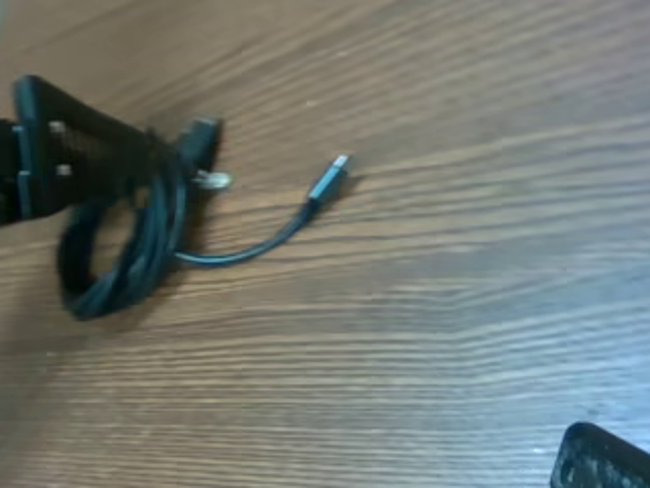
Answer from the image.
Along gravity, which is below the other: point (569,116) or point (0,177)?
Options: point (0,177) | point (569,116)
point (569,116)
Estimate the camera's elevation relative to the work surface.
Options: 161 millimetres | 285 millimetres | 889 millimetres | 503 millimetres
285 millimetres
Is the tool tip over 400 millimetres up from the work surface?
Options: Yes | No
No
